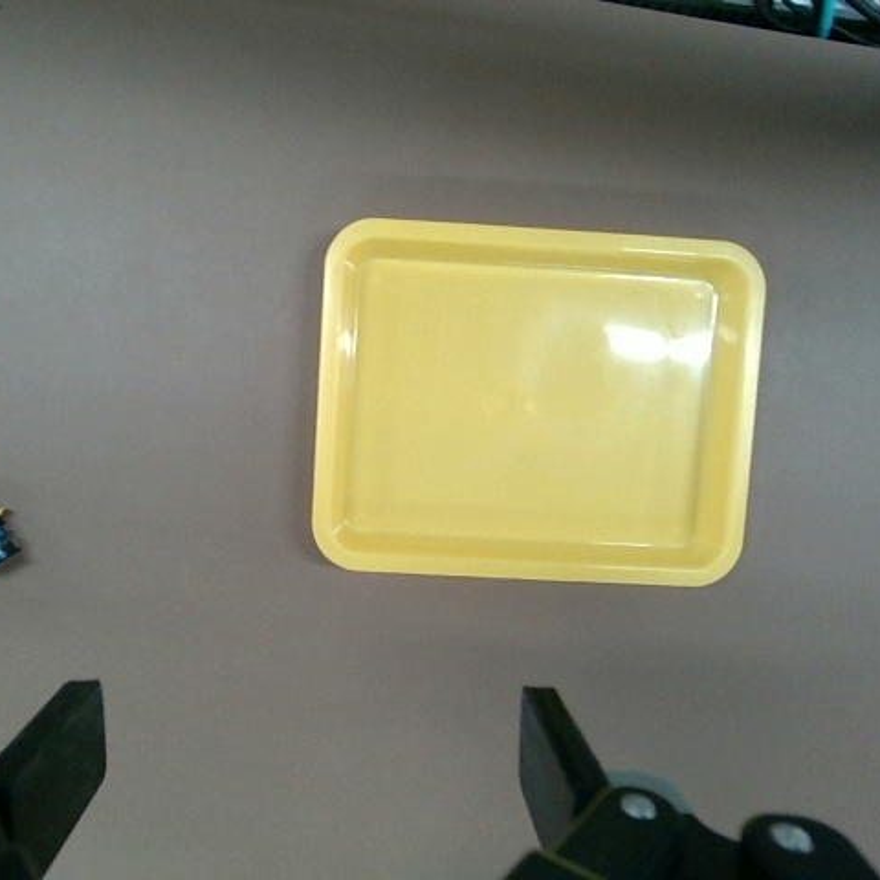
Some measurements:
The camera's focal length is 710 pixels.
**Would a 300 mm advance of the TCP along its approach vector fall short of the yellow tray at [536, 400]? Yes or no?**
yes

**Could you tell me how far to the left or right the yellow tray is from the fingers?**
right: 149 mm

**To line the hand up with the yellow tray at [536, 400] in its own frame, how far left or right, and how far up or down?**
right: 149 mm, up: 47 mm

